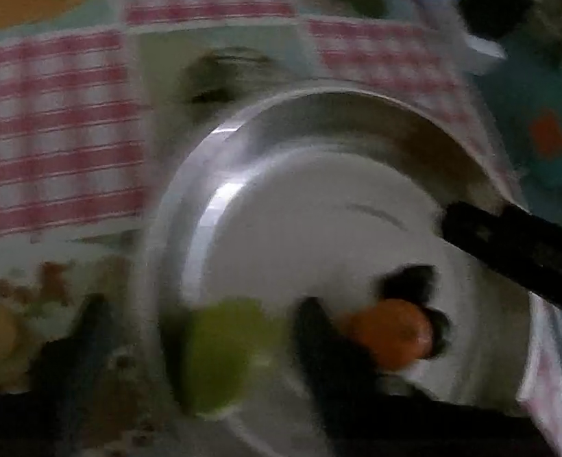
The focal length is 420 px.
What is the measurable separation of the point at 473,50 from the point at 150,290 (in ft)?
1.002

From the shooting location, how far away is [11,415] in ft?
0.188

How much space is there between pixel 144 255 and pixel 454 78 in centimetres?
28.2

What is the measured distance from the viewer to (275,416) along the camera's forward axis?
7.43 inches

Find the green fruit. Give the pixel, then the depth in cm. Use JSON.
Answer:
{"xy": [227, 355], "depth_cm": 15.9}

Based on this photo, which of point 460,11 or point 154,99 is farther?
point 460,11

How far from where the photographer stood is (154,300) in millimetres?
159

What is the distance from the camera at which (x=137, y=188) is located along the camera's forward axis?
0.200m

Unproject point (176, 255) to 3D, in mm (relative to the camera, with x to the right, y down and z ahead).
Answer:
(-45, 12, 181)

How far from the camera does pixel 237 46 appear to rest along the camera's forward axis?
0.247 m

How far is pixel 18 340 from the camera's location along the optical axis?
0.522 feet

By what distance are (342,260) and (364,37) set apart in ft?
0.564

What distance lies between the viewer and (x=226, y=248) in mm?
204

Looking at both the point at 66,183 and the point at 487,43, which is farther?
the point at 487,43

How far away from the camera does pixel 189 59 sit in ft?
0.762

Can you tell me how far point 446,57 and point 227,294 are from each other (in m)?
0.269

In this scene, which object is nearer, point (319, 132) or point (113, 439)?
point (113, 439)

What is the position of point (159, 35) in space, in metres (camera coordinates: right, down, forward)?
(-0.072, -0.119, 0.231)
